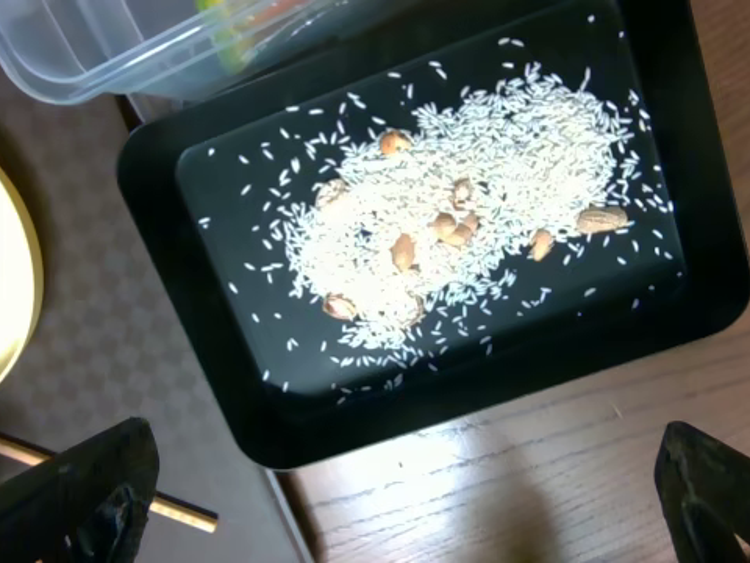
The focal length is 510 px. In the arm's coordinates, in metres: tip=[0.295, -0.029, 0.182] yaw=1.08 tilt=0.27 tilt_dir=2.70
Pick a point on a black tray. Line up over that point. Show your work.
Black tray: at (666, 299)
Where the gripper would land: (405, 286)
Error right in the image: about 0.147 m
Error up in the image: about -0.006 m
Image right, in the arm's axes = (cos(yaw), sin(yaw)) = (cos(1.08), sin(1.08)) = (0.471, 0.882)
Image up, in the arm's axes = (-sin(yaw), cos(yaw)) = (-0.882, 0.471)
Move = error right * image right + error up * image up = 0.147 * (0.471, 0.882) + (-0.006) * (-0.882, 0.471) = (0.075, 0.127) m
New position = tip + move = (0.295, -0.029) + (0.075, 0.127) = (0.370, 0.098) m
Distance to move = sqrt(0.075^2 + 0.127^2) = 0.147 m
Lined up already (within 0.02 m)? 0.147 >= 0.02, so no
